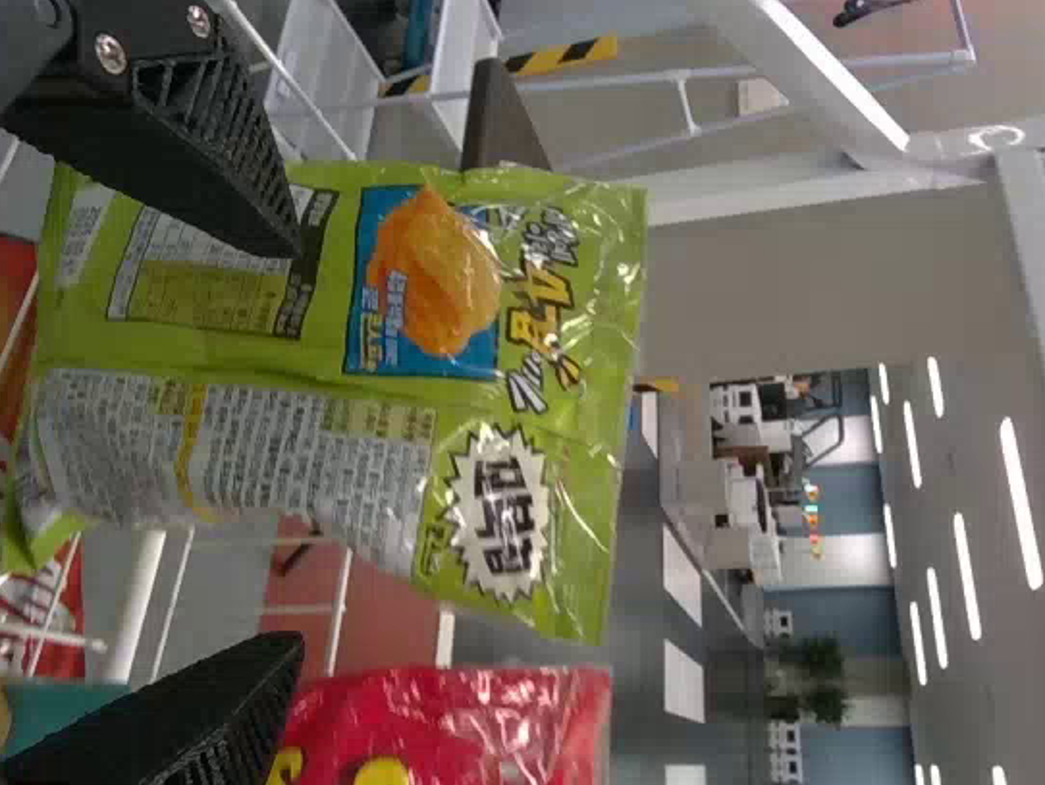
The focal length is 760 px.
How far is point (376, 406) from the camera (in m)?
0.24
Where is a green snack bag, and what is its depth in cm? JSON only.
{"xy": [411, 386], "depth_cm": 23.9}
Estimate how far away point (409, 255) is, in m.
0.25
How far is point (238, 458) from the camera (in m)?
0.23
